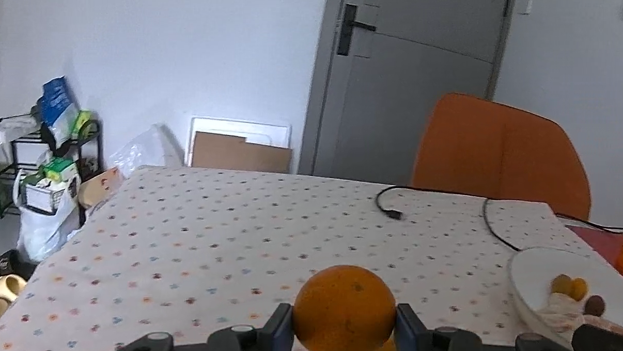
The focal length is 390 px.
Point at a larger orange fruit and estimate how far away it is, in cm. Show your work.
Position in the image: (343, 308)
Edges: (308, 349), (379, 278)
Size in pixels = sqrt((379 - 308)^2 + (349 - 278)^2) = 100 px
Physical size ≈ 3.7 cm
Distance = focal length * physical size / size in pixels = 390 * 3.7 / 100 = 14.4 cm
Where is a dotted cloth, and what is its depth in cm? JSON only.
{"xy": [190, 254], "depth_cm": 34.2}
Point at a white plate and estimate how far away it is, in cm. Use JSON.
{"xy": [532, 271], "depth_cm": 38.0}
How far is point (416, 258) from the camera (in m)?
0.412
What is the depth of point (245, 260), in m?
0.351
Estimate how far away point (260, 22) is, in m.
1.482
